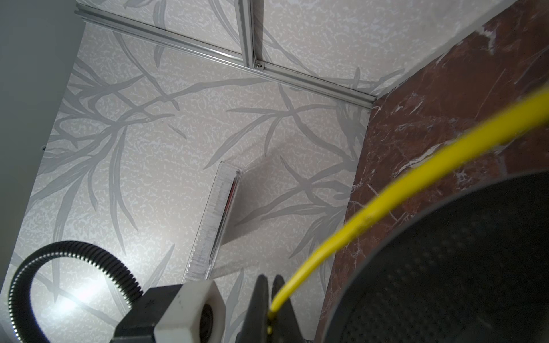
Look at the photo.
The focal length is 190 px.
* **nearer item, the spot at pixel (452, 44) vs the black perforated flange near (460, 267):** the black perforated flange near (460, 267)
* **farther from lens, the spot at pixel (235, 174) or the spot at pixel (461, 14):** the spot at pixel (235, 174)
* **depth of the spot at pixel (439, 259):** 10.3 cm
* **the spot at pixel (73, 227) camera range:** 59.8 cm
